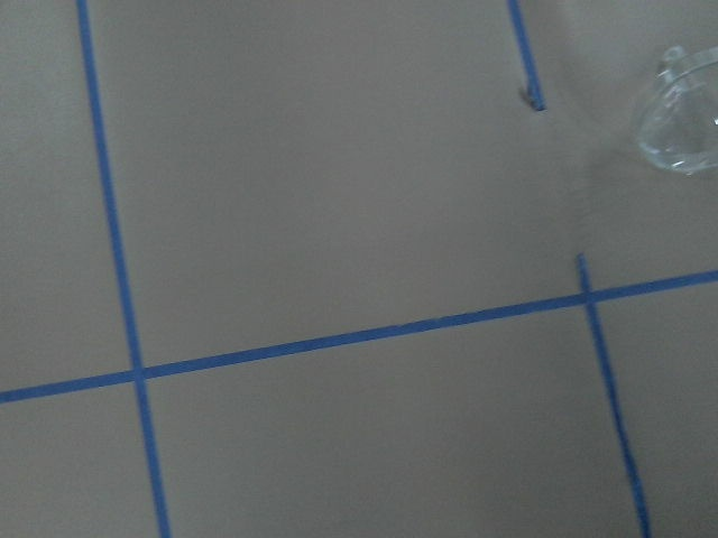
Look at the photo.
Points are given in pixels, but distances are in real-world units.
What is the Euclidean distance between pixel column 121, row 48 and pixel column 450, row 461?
roughly 47.8 cm
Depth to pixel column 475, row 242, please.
roughly 46.5 cm
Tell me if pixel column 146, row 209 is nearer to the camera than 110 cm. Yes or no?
yes
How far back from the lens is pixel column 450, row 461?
roughly 44.8 cm
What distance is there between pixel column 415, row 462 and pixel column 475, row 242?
roughly 19.9 cm
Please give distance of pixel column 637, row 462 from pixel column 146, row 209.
roughly 48.4 cm
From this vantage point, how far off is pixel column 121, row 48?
roughly 48.4 cm
